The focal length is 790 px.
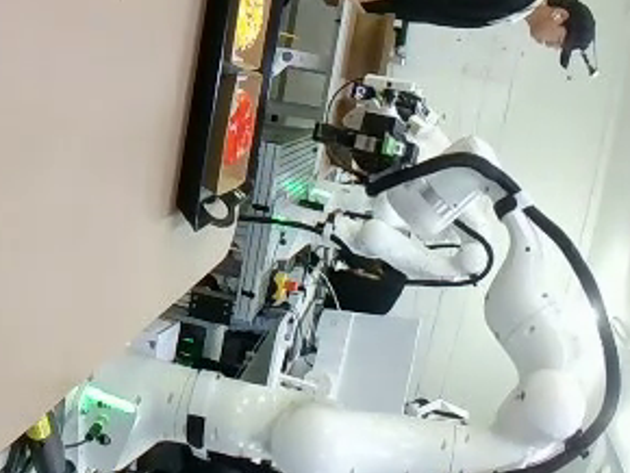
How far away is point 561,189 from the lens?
477.8 cm

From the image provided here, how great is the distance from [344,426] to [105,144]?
557mm

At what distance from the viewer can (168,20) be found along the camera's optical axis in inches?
27.93

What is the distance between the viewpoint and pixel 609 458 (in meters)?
4.173

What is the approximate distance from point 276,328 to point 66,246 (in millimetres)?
2244

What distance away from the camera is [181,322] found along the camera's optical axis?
2.722 m

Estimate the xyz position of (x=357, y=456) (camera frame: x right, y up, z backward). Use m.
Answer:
(0.059, -0.287, -1.001)

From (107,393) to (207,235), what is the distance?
26.9 centimetres

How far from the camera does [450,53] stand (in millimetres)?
4590

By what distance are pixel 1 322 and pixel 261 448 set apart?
0.641 metres

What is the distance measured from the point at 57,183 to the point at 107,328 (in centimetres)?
21.8

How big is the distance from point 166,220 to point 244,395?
0.357 m

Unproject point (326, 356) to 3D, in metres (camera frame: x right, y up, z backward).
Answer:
(0.049, -0.458, -2.968)

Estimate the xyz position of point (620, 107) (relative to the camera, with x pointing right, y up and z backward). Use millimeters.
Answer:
(1904, 796, -4595)

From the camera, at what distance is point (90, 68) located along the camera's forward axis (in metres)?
0.563

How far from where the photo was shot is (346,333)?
2965 millimetres

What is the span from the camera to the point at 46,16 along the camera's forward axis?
474mm

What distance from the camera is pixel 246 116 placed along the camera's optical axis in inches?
37.65
